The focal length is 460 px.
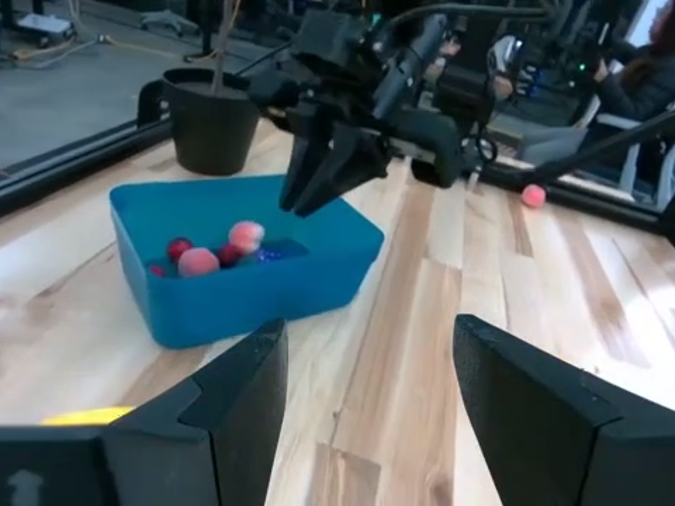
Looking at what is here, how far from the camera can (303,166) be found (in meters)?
0.35

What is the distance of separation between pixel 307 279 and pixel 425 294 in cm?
15.1

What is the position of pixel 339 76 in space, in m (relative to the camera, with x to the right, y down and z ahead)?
(0.001, -0.125, 0.323)

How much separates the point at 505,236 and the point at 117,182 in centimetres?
47.2

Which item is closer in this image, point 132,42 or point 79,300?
point 79,300

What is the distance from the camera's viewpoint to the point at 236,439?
0.215ft

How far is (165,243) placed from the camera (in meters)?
0.38

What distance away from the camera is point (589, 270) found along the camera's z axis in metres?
0.57

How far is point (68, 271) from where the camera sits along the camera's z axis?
13.68 inches

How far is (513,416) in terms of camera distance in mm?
78

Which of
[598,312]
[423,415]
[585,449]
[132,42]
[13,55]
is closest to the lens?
[585,449]

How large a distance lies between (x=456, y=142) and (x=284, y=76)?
0.15m

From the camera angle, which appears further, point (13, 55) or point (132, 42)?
point (132, 42)

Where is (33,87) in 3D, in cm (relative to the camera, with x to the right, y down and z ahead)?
(-205.5, -111.5, 300.1)

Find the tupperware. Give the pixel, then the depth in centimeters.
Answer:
(239, 281), 29.2 centimeters

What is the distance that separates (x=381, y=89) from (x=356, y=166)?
0.06m

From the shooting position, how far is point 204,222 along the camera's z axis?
0.39 m

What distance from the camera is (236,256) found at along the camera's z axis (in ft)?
1.32
